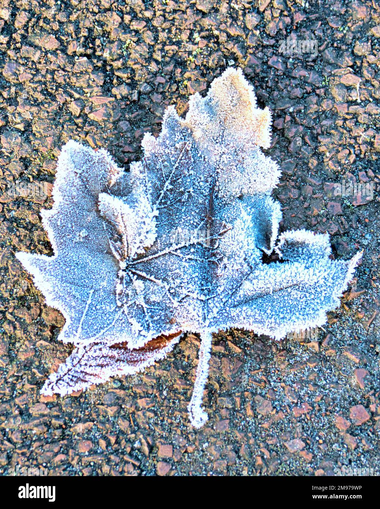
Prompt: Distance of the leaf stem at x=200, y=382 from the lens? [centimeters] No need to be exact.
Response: 22

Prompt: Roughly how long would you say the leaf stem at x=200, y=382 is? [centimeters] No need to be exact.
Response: 4

